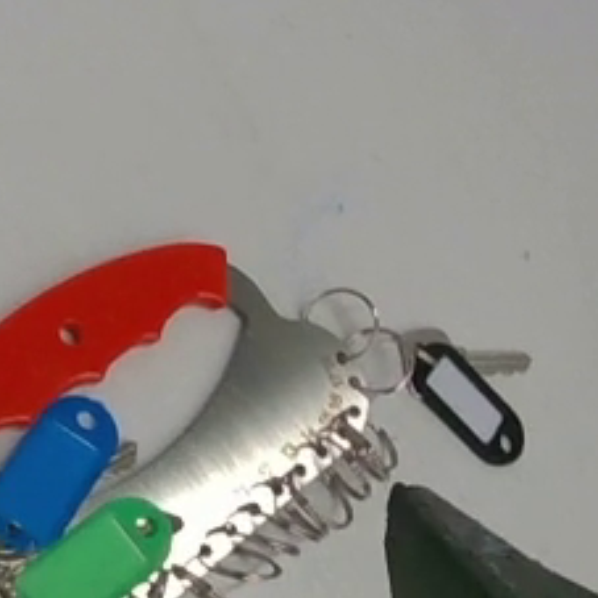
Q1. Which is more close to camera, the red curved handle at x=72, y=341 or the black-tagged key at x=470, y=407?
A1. The red curved handle, I think.

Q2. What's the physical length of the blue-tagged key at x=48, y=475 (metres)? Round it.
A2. Best guess, 0.05 m.

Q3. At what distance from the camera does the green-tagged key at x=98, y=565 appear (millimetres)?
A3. Approximately 267 mm.

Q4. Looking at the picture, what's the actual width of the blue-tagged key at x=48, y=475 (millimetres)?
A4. Somewhere near 23 mm.

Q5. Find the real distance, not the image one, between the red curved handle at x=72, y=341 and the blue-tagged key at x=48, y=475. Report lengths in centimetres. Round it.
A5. Around 4 cm, point to point.

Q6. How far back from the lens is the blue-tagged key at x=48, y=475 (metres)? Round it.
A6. 0.27 m from the camera.

